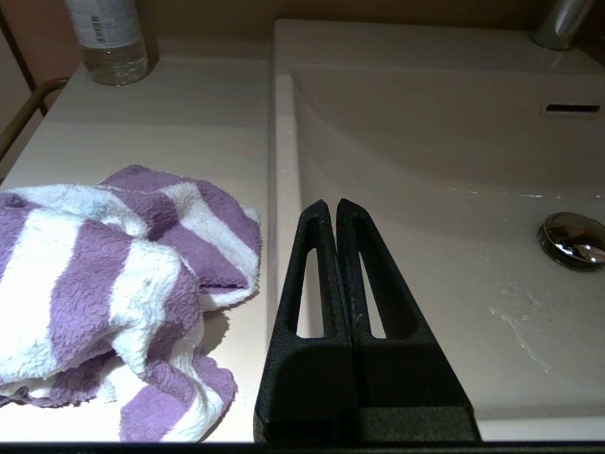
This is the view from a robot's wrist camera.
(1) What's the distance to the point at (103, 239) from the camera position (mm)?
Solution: 197 mm.
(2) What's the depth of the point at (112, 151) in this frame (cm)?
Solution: 36.0 cm.
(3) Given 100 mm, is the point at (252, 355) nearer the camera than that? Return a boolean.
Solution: False
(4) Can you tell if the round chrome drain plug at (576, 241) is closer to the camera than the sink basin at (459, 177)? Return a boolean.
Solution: True
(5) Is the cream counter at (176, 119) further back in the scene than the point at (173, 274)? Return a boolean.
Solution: True
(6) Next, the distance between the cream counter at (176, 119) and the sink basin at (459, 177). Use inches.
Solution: 11.8 in.
